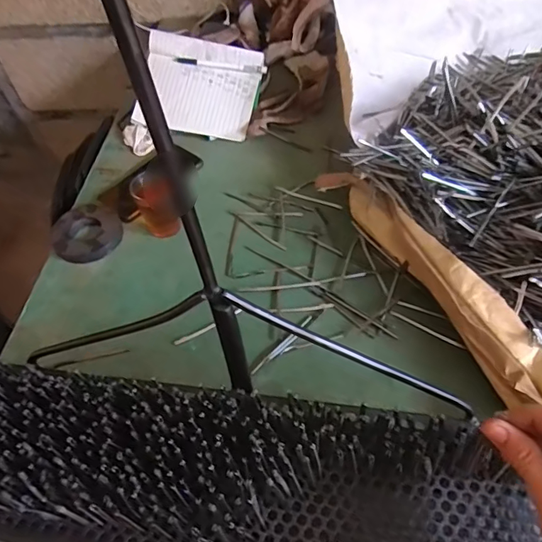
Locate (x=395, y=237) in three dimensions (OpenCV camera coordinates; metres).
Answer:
(0.156, -0.042, 0.596)

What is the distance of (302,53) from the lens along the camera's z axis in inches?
36.08

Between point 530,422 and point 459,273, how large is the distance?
24.5 cm

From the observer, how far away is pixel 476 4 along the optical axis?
0.959 metres

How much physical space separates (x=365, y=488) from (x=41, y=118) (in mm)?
1392

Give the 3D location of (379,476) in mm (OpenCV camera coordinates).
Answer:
(91, 172, 397)

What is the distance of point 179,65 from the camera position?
833mm

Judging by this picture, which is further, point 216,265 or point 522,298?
point 216,265

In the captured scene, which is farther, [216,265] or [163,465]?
[216,265]

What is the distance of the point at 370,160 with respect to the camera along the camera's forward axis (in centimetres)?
61.5

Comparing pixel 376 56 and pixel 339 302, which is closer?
pixel 339 302

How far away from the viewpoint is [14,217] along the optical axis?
1.592m

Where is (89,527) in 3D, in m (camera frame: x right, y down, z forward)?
(-0.145, 0.205, 0.379)

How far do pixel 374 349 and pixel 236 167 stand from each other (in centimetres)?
38.0

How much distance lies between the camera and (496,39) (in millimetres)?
912

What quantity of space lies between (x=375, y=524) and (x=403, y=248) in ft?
1.065

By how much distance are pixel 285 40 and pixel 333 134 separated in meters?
0.267

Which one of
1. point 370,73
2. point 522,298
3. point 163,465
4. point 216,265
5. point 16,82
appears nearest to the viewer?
point 163,465

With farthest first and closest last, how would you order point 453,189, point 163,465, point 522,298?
1. point 453,189
2. point 522,298
3. point 163,465

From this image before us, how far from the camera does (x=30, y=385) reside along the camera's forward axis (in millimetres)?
415

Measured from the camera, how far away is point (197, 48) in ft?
2.721

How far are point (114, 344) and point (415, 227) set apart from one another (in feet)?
1.242

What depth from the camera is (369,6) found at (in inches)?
33.37
